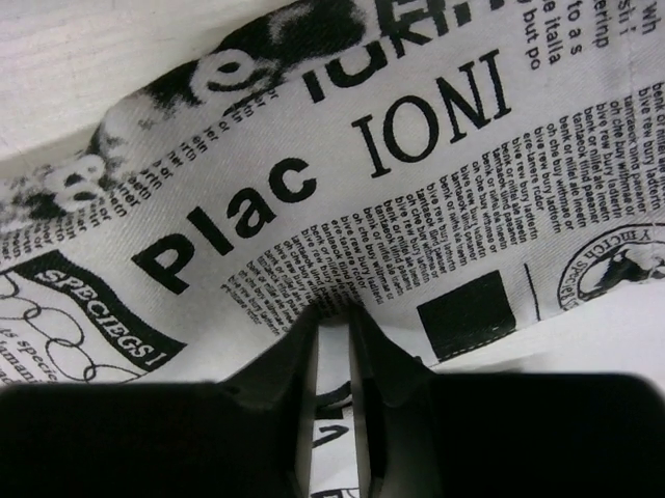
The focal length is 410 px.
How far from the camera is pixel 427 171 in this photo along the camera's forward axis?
4.85 inches

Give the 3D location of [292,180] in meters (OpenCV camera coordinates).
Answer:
(-0.013, -0.021, 0.122)

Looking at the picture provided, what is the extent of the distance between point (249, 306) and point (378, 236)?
0.05 m

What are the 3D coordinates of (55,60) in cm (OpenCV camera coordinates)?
(-7.5, -5.1, 10.7)

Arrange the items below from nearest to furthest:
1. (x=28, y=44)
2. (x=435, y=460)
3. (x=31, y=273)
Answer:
1. (x=435, y=460)
2. (x=28, y=44)
3. (x=31, y=273)

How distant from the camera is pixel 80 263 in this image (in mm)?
125

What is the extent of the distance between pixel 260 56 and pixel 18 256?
0.314ft

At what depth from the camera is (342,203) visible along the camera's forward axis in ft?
0.41

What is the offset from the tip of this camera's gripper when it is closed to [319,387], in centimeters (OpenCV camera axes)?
(-0.5, 3.0, 1.0)

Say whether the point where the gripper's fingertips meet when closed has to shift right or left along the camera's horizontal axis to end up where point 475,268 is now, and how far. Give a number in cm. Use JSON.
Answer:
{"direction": "right", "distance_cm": 4.9}

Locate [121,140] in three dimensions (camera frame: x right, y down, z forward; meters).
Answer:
(-0.061, -0.032, 0.115)

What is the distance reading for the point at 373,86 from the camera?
0.365 feet

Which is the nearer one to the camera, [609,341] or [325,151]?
[325,151]

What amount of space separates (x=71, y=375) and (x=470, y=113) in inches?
6.37

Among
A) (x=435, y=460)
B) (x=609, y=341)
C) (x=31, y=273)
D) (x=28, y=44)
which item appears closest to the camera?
(x=435, y=460)

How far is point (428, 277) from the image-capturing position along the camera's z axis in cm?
13.9

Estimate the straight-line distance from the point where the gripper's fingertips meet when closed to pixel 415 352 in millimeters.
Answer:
35

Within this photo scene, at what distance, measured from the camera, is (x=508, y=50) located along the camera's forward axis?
0.11 metres

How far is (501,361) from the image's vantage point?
16.3 cm

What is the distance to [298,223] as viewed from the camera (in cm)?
12.8

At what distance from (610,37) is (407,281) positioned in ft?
0.29

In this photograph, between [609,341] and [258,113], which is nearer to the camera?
[258,113]

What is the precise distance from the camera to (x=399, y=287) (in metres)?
0.14

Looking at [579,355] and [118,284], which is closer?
[118,284]

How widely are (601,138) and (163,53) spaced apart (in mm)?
127

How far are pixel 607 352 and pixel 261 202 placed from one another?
0.15m

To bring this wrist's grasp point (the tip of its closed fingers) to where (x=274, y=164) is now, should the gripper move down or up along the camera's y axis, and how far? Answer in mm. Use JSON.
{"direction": "up", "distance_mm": 49}
